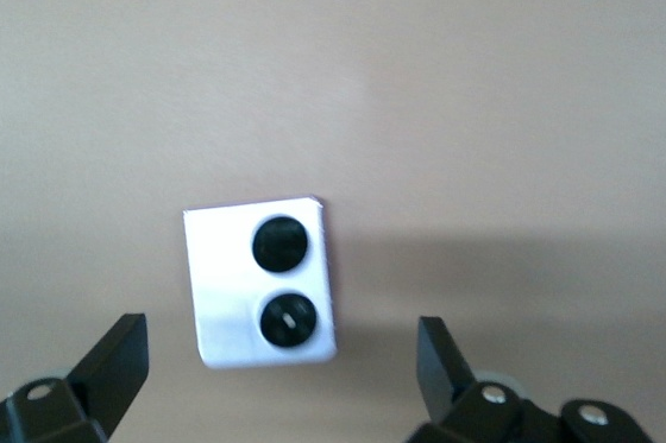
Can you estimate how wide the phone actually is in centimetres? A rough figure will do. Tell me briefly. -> Edge to edge, the phone spans 7 centimeters.
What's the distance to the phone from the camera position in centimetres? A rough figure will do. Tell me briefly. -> The distance from the camera to the phone is 24 centimeters.
